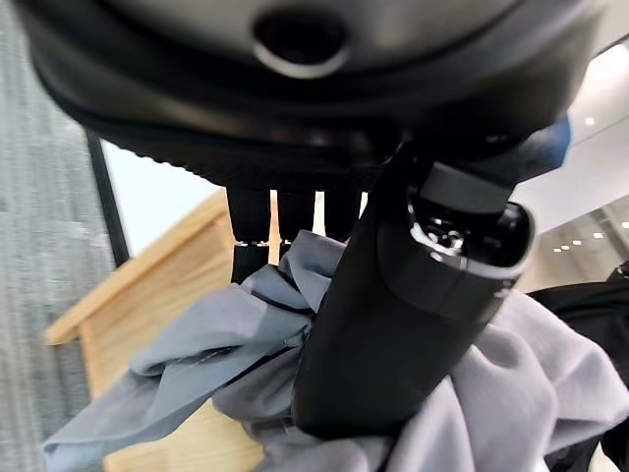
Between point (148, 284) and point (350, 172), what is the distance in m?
0.368

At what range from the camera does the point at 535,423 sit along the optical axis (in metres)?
0.079

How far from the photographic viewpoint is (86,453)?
0.110 m

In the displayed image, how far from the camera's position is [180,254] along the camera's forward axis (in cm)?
33.9

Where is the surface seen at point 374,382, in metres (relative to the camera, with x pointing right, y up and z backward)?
(0.012, -0.034, -0.075)

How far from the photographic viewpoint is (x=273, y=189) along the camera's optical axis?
0.345 feet

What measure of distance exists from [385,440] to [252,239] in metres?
0.100

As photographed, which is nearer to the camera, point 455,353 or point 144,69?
point 144,69

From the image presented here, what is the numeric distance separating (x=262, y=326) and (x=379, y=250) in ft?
0.175

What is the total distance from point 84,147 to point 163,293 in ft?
1.846

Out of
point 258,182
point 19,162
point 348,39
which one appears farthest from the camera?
point 19,162

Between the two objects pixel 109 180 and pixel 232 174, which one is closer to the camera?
pixel 232 174

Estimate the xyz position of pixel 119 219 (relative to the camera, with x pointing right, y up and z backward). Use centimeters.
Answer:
(-44.8, 6.1, -64.2)

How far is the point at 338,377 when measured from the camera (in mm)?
76

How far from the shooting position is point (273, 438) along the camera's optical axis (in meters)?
0.095

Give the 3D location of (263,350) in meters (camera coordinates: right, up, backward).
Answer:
(-0.021, -0.033, -0.097)

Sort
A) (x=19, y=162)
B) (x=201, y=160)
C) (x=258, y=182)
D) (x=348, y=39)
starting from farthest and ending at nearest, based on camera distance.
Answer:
(x=19, y=162)
(x=258, y=182)
(x=201, y=160)
(x=348, y=39)

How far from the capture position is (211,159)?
6.6 centimetres

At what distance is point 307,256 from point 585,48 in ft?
0.266

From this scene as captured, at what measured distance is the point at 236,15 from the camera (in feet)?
0.138

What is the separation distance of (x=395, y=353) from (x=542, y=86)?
5.8cm

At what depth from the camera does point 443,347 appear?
0.067 metres

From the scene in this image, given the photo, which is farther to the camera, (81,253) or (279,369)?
(81,253)
